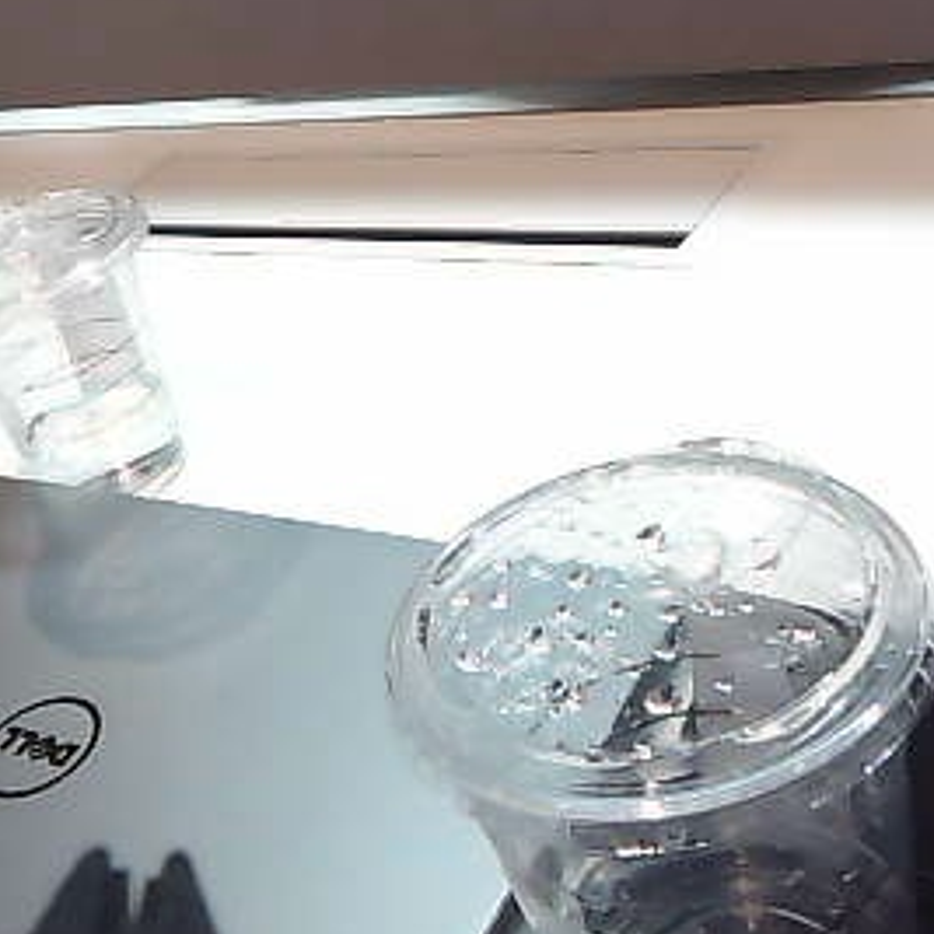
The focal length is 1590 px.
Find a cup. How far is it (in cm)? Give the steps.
Pixel: (666, 666)
Edge pixels: (460, 795), (907, 795)
Apparent size = 907 - 460 = 447 px
Real size ~ 7.6 cm
Depth = focal length * real size / apparent size = 1590 * 7.6 / 447 = 27.0 cm
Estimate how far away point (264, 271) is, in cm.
77.1
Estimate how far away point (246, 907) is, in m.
0.393
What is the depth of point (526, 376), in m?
0.608
